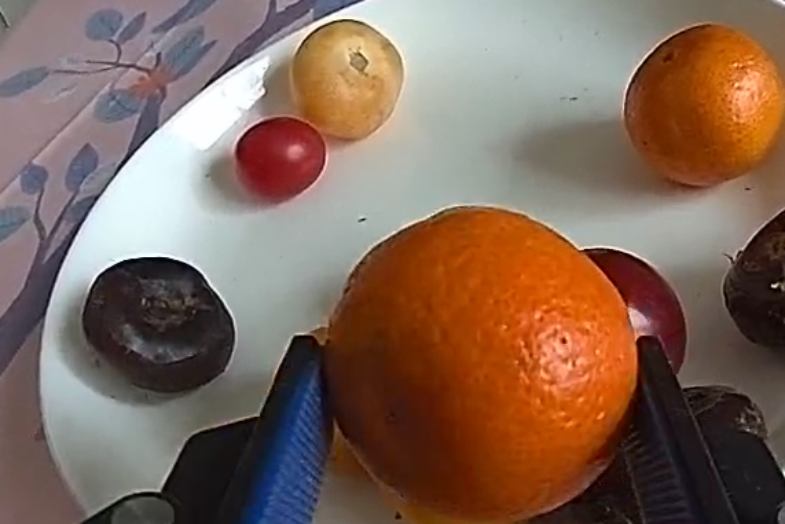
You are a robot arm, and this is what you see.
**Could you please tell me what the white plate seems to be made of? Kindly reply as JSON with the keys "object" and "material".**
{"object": "white plate", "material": "glazed ceramic or a similar glossy material"}

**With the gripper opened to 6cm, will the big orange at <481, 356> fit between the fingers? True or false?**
True.

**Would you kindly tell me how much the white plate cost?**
I'm afraid the photo can't tell me what the plate cost.

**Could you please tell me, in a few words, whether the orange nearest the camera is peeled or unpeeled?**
Unpeeled, skin still on.

